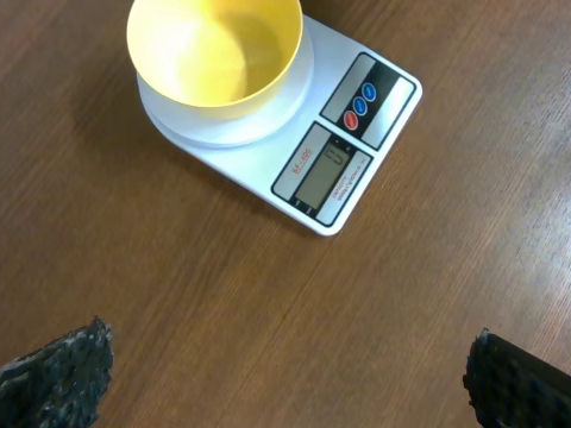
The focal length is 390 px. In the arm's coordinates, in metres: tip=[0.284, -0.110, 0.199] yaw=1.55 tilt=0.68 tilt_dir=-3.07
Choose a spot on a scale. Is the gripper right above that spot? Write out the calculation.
Scale: pixel (301, 152)
Where the gripper would land: (314, 316)
Offset right in the picture ~ -0.009 m
Offset up in the picture ~ 0.125 m
Picture right, in the arm's axes = (cos(yaw), sin(yaw)) = (cos(1.55), sin(1.55)) = (0.021, 1.000)
Picture up, in the arm's axes = (-sin(yaw), cos(yaw)) = (-1.000, 0.021)
Move = offset right * picture right + offset up * picture up = -0.009 * (0.021, 1.000) + 0.125 * (-1.000, 0.021) = (-0.125, -0.006) m
New position = tip + move = (0.284, -0.110) + (-0.125, -0.006) = (0.159, -0.116) m
Distance to move = sqrt((-0.125)**2 + (-0.006)**2) = 0.125 m
Lined up (within 0.02 m)? 0.125 >= 0.02, so no
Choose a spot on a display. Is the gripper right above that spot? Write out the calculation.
Display: pixel (333, 159)
Where the gripper would land: (314, 316)
Offset right in the picture ~ 0.017 m
Offset up in the picture ~ 0.119 m
Picture right, in the arm's axes = (cos(yaw), sin(yaw)) = (cos(1.55), sin(1.55)) = (0.021, 1.000)
Picture up, in the arm's axes = (-sin(yaw), cos(yaw)) = (-1.000, 0.021)
Move = offset right * picture right + offset up * picture up = 0.017 * (0.021, 1.000) + 0.119 * (-1.000, 0.021) = (-0.119, 0.019) m
New position = tip + move = (0.284, -0.110) + (-0.119, 0.019) = (0.165, -0.091) m
Distance to move = sqrt((-0.119)**2 + 0.019**2) = 0.121 m
Lined up (within 0.02 m)? 0.121 >= 0.02, so no
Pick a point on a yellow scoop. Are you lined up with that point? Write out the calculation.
Yellow scoop: pixel (212, 46)
Where the gripper would land: (314, 316)
Offset right in the picture ~ -0.077 m
Offset up in the picture ~ 0.205 m
Picture right, in the arm's axes = (cos(yaw), sin(yaw)) = (cos(1.55), sin(1.55)) = (0.021, 1.000)
Picture up, in the arm's axes = (-sin(yaw), cos(yaw)) = (-1.000, 0.021)
Move = offset right * picture right + offset up * picture up = -0.077 * (0.021, 1.000) + 0.205 * (-1.000, 0.021) = (-0.207, -0.073) m
New position = tip + move = (0.284, -0.110) + (-0.207, -0.073) = (0.077, -0.183) m
Distance to move = sqrt((-0.207)**2 + (-0.073)**2) = 0.219 m
Lined up (within 0.02 m)? 0.219 >= 0.02, so no
